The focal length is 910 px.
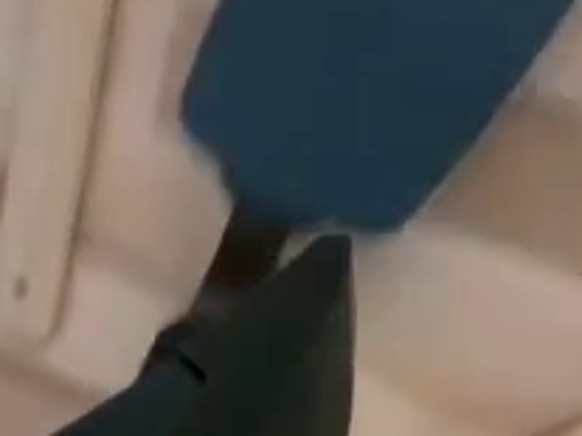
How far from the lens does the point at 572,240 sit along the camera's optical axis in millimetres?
233

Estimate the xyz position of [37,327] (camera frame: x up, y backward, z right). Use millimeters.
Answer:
(-32, -293, -75)

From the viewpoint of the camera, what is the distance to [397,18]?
219 mm

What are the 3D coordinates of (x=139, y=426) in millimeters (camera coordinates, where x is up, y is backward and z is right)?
(-14, -66, -10)

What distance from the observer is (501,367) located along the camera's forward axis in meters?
0.251

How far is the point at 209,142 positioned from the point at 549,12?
89 mm

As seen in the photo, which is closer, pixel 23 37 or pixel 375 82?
pixel 375 82

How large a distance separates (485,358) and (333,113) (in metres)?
0.083

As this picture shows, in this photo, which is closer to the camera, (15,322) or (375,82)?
(375,82)

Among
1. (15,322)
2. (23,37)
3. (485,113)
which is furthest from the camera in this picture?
(15,322)

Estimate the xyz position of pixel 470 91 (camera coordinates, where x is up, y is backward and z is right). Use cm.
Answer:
(3.0, -21.4, 4.4)

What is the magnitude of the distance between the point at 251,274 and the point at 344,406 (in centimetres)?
15.5

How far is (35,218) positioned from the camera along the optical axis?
0.921ft

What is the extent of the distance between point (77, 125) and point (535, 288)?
13.6cm

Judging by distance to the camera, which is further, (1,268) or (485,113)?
(1,268)

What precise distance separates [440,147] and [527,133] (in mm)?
28

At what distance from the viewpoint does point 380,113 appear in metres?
0.220

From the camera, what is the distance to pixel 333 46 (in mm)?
222

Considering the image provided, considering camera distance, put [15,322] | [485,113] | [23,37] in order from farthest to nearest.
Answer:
[15,322], [23,37], [485,113]

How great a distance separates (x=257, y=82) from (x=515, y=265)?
0.084 meters

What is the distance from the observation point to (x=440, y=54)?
21.6cm

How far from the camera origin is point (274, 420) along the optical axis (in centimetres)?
6.8

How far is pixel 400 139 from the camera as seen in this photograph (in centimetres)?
21.9
